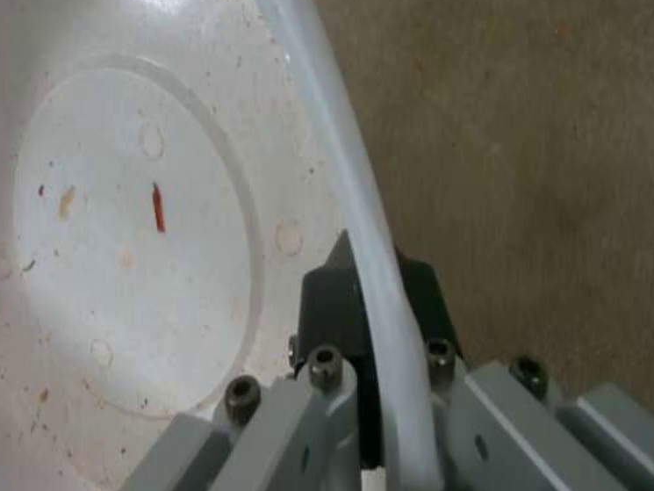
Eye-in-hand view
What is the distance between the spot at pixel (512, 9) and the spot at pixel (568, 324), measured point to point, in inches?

About 13.8 inches apart.

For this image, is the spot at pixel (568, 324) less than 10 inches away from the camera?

no

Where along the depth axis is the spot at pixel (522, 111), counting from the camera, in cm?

Roughly 61.6 centimeters.

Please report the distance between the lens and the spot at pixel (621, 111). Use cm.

I'd estimate 57.5 centimeters.

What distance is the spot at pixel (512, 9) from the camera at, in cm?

It's 60.6 centimeters away.

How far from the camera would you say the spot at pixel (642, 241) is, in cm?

Approximately 58.7 centimeters.

